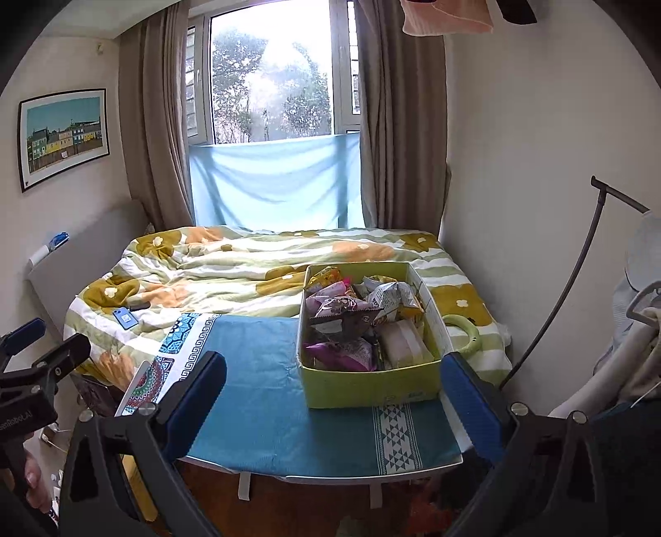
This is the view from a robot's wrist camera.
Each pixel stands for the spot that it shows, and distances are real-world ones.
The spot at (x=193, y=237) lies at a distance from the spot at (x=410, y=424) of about 1.386 m.
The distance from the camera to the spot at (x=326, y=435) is 0.354 m.
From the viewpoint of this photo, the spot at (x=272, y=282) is 1.006 m away.
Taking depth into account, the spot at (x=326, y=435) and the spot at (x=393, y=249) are 0.943 m apart.
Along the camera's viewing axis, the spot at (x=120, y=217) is 1.150 m out.
